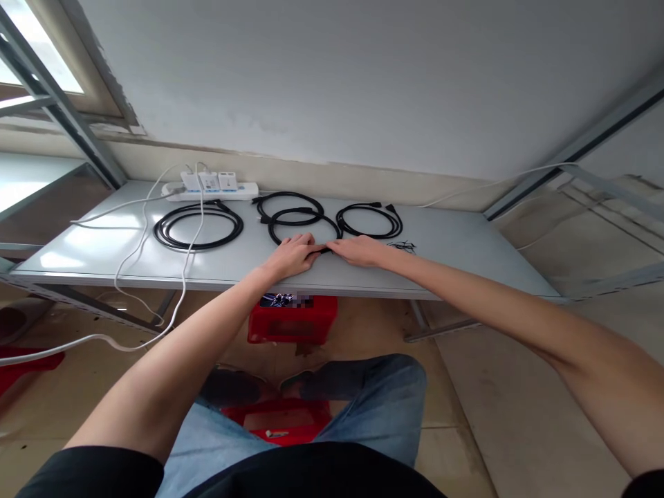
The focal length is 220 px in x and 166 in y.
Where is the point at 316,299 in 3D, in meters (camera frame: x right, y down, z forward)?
(-0.052, 0.205, 0.672)

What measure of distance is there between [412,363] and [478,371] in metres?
0.443

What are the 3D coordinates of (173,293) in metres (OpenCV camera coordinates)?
(-0.701, 0.260, 0.907)

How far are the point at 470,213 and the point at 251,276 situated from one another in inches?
29.67

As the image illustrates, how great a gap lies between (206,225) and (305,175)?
325 millimetres

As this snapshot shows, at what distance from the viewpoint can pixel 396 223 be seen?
24.64 inches

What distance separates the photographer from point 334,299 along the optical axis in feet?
2.252

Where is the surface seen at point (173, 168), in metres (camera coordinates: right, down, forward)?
(-0.367, -0.246, 0.474)

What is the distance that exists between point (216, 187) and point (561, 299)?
2.919ft

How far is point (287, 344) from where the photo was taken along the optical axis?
39.01 inches

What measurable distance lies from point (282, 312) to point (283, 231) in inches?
14.64

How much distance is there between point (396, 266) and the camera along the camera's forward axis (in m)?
0.377

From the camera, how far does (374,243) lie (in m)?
0.424

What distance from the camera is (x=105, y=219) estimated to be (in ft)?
1.512

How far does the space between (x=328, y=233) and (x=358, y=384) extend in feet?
1.933

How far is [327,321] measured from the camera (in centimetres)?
76.9

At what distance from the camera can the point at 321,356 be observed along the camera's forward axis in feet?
3.342

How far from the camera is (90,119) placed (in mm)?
418
